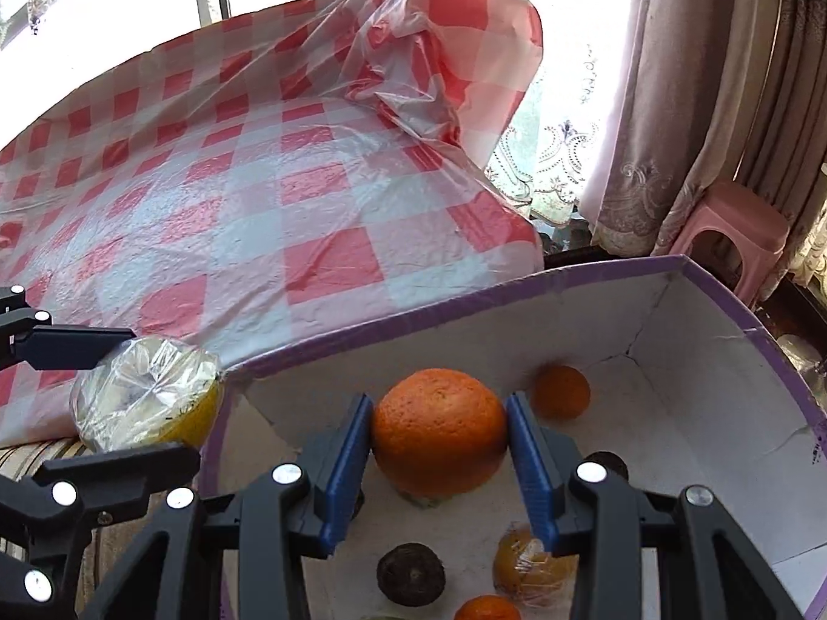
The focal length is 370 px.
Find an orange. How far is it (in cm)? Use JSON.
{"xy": [441, 425], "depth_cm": 10.2}
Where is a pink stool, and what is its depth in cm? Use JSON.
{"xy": [727, 208], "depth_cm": 74.5}
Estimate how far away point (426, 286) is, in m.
0.202
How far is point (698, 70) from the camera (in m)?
0.585
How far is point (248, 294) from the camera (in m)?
0.199
